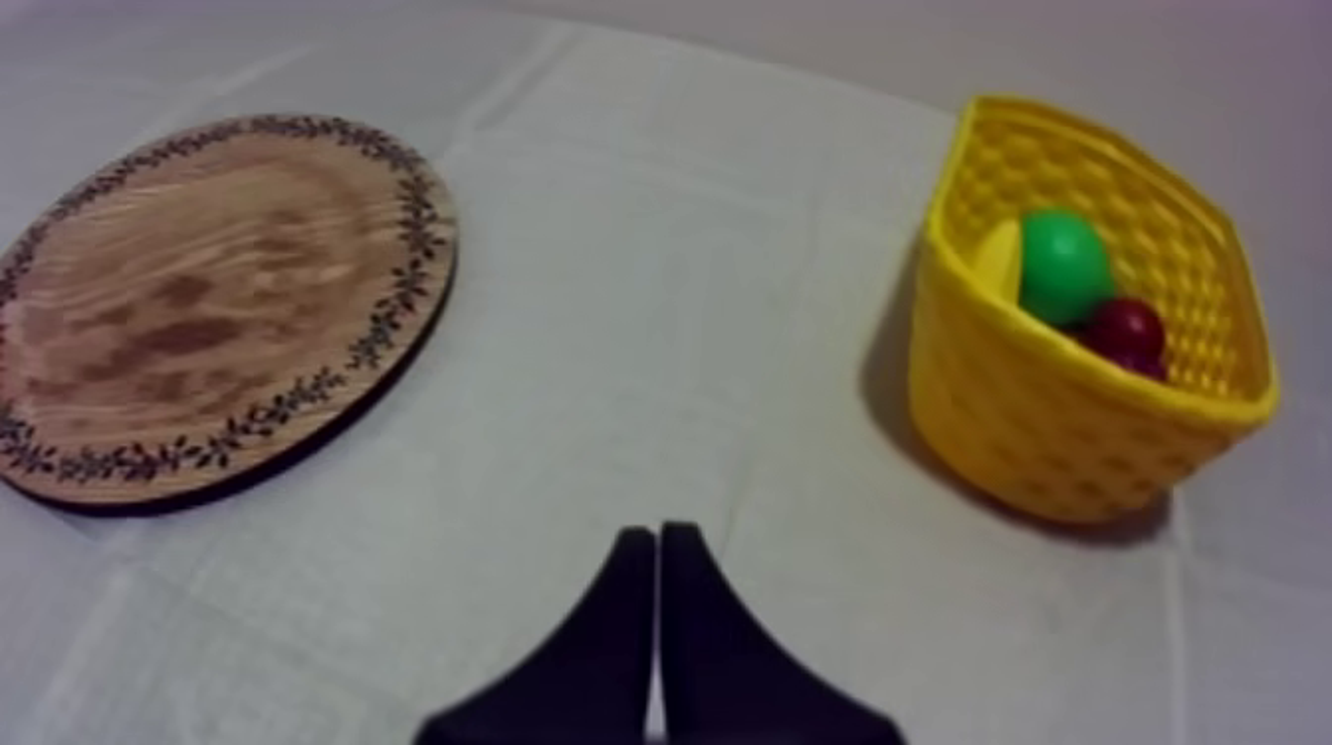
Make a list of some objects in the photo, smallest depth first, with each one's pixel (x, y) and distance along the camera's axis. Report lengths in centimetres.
1. yellow basket: [1017, 409], 27.9 cm
2. round wooden board: [211, 300], 33.7 cm
3. dark red ball: [1122, 325], 37.0 cm
4. green ball: [1067, 272], 37.2 cm

